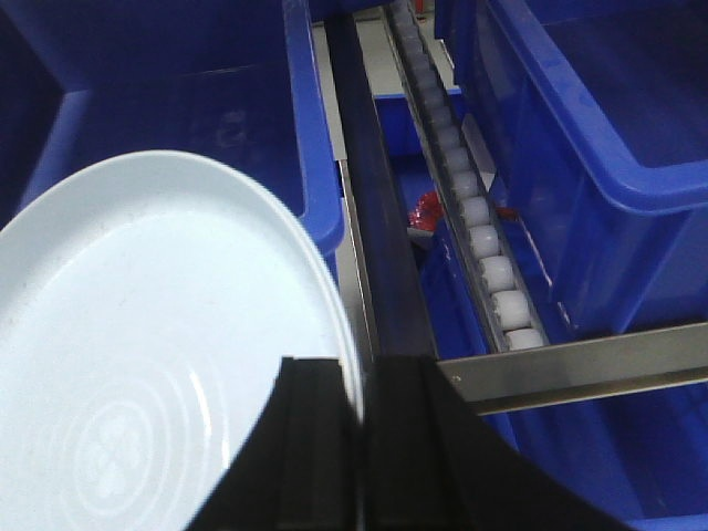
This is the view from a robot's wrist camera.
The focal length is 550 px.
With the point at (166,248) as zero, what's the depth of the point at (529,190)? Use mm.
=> 268 millimetres
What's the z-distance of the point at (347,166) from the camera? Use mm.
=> 516 millimetres
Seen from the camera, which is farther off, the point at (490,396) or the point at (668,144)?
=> The point at (668,144)
